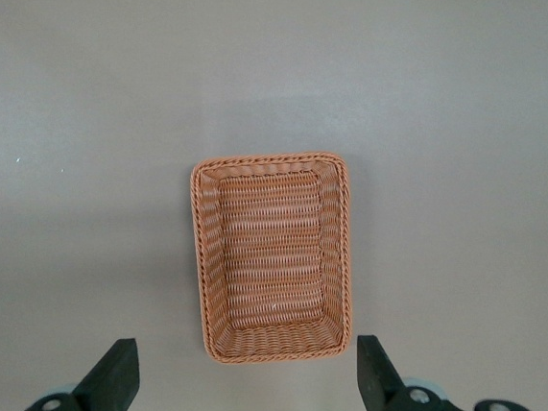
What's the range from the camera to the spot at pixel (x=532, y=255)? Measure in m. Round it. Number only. 0.66
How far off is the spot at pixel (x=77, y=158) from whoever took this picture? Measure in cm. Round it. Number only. 62
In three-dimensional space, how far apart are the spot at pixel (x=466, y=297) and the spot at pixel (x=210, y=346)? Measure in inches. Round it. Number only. 18
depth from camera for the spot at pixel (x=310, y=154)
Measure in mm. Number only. 576
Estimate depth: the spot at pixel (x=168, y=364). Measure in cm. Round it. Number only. 67
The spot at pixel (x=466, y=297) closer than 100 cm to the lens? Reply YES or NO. YES
